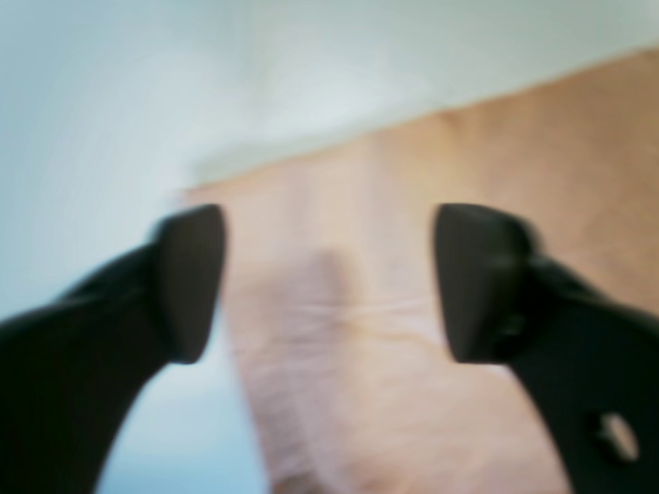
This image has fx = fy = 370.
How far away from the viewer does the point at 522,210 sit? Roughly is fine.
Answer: 0.16 m.
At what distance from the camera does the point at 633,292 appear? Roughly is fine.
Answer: 0.15 m.
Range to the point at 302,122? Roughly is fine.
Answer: 0.18 m.
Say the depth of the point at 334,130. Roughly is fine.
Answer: 0.18 m.
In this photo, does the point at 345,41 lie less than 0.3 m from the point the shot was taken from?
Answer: Yes.
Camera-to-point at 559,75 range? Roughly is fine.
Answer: 0.17 m.
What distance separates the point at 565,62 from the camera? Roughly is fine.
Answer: 0.17 m.
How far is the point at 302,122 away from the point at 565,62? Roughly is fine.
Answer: 0.12 m.
